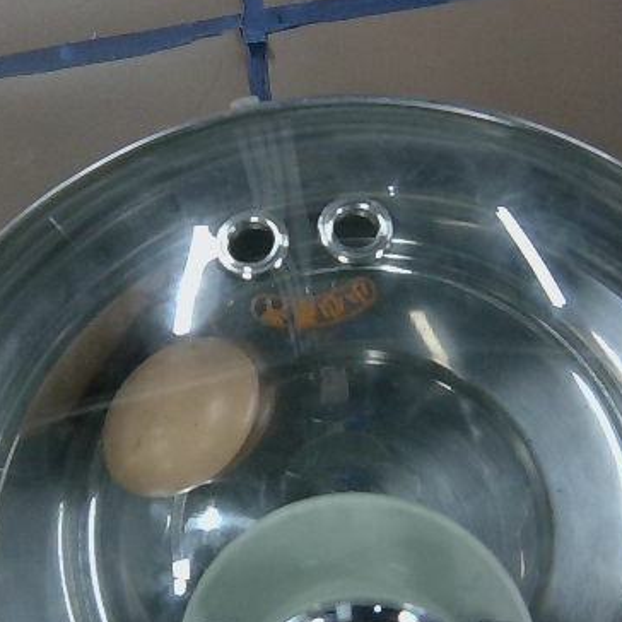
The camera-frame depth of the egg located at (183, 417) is 25.8 centimeters.
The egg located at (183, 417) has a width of 5.9 centimeters.
